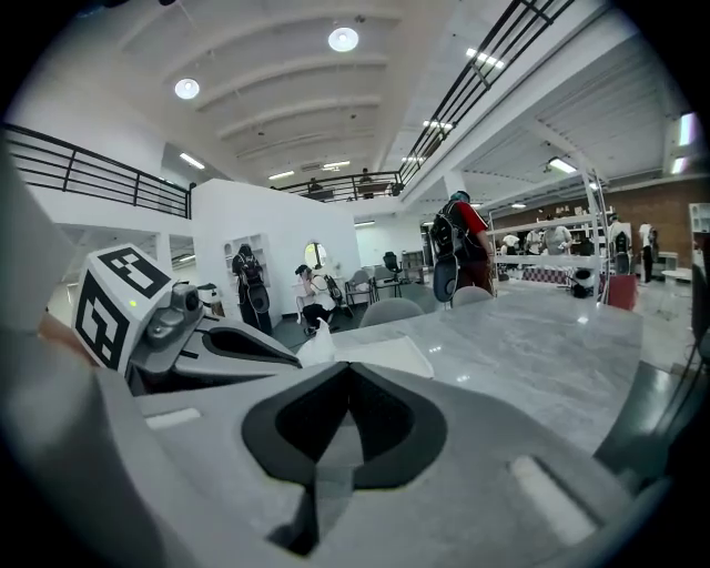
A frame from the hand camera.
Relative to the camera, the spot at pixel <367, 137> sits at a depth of 14.9ft.
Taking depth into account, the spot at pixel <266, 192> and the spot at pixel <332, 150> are 11.2ft apart.
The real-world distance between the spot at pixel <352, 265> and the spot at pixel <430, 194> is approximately 8.6ft.
